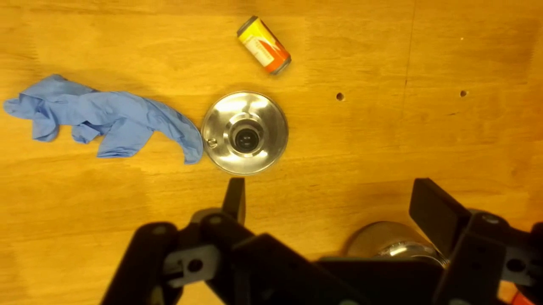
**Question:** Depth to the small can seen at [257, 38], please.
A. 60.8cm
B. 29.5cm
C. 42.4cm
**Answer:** B

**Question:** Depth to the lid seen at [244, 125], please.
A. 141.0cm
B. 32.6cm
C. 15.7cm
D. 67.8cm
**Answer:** B

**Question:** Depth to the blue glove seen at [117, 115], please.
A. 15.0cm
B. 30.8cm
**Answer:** B

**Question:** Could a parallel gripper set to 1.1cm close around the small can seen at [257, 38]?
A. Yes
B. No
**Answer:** B

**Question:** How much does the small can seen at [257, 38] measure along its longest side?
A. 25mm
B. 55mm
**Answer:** B

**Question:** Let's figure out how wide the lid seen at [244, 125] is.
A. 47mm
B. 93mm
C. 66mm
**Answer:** B

